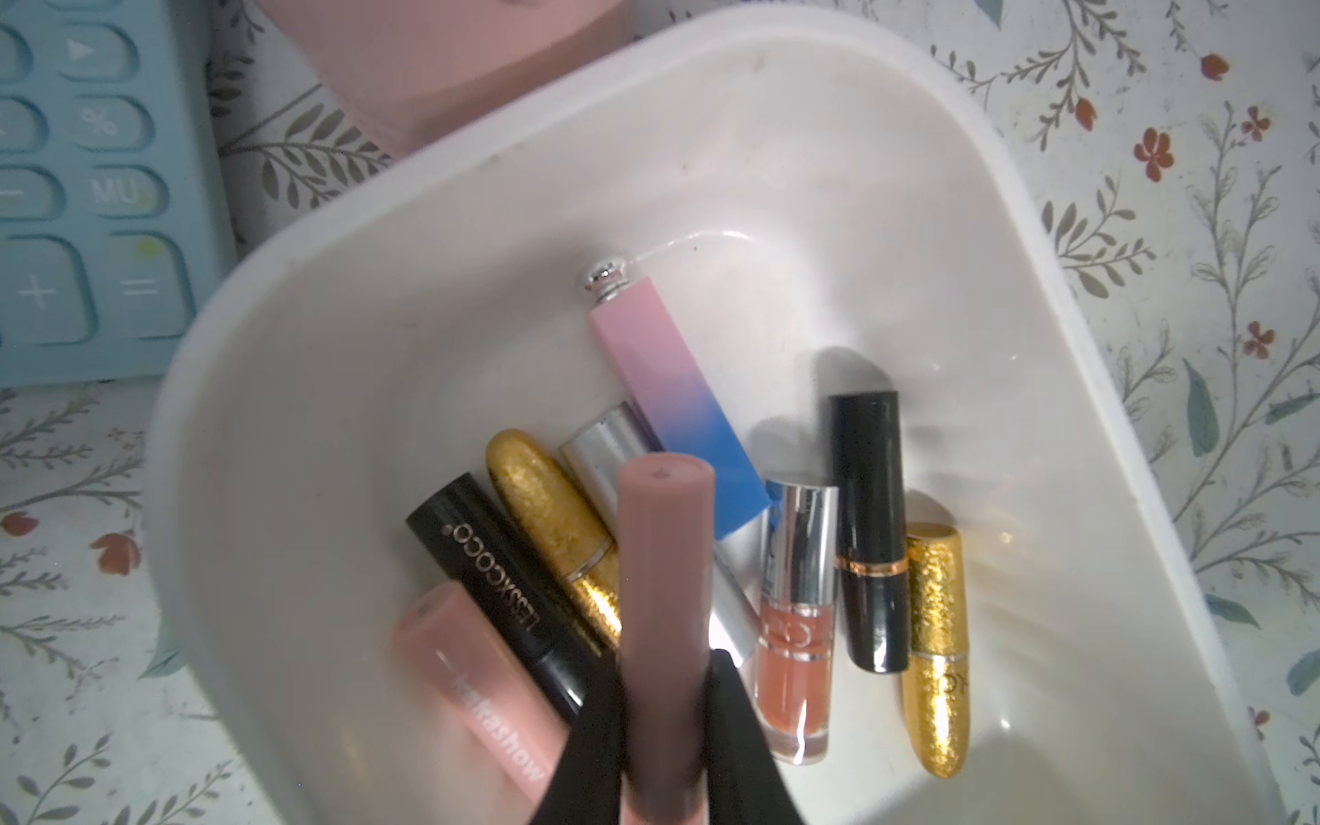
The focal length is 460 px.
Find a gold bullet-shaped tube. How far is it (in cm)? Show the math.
Location: (937, 700)
Opposite edges: (936, 524), (936, 775)
Apparent size = 775 − 524 = 251 px
Physical size ≈ 7.4 cm
Distance from the camera = focal length × physical size ÷ apparent size = 460 × 7.4 ÷ 251 = 13.6 cm
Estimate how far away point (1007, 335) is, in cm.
9.7
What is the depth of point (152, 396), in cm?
12.6
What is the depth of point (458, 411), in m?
0.131
